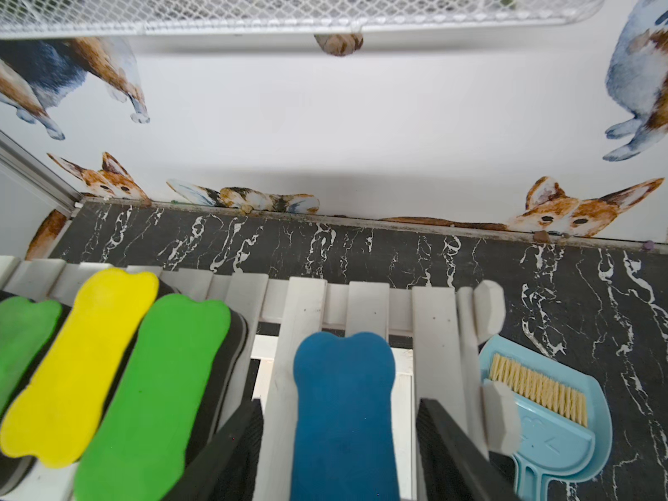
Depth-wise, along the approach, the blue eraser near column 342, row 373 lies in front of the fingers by 0.012 m.
